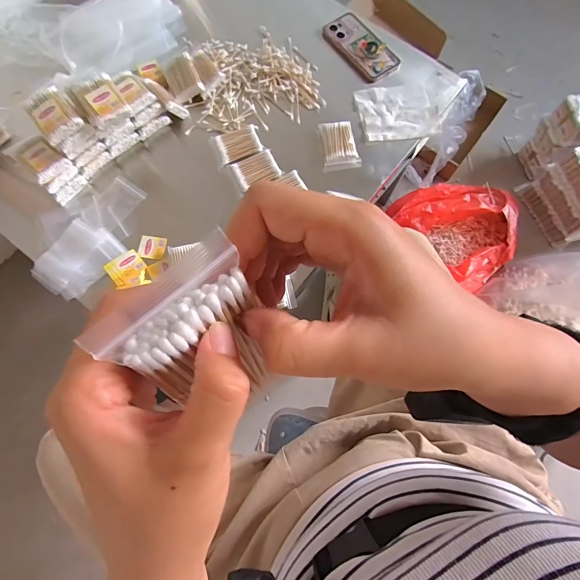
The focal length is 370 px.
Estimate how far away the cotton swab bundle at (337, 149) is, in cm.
67.4
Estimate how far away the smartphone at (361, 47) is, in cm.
73.4
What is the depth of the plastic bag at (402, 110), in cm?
70.0
